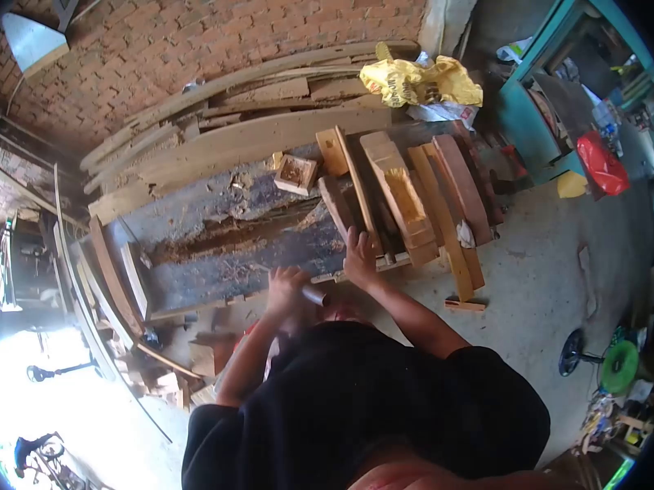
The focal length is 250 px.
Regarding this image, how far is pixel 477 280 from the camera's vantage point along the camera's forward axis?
2.132ft

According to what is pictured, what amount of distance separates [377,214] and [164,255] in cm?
69.5

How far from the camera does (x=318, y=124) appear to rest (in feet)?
3.581

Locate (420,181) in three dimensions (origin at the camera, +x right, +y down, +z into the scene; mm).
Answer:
(286, -191, 713)

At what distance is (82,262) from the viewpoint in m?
0.687

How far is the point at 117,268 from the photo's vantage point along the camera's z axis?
2.259 ft

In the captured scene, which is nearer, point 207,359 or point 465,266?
point 465,266

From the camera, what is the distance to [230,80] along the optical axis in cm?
111.3

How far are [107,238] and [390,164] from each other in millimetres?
1081

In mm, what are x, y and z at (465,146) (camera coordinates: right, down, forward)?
(468, -331, 708)

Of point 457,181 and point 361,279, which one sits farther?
point 457,181

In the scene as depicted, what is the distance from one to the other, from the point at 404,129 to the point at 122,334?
1.197 m

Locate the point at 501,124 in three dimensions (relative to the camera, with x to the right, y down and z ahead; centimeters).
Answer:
(119.2, -80.5, 125.0)

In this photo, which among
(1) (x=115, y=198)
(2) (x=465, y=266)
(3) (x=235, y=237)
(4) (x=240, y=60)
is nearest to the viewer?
(2) (x=465, y=266)

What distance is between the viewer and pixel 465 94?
1087 millimetres

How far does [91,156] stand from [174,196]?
104.5cm

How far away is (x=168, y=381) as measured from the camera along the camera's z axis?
3.973 feet

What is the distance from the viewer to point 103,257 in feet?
2.274

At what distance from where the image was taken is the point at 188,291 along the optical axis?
69.0 centimetres

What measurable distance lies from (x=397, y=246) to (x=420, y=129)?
1.309ft

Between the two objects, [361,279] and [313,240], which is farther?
[313,240]

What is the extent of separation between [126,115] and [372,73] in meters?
1.591

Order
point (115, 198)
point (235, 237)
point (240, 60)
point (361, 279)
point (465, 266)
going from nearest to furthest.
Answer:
point (361, 279)
point (465, 266)
point (235, 237)
point (115, 198)
point (240, 60)
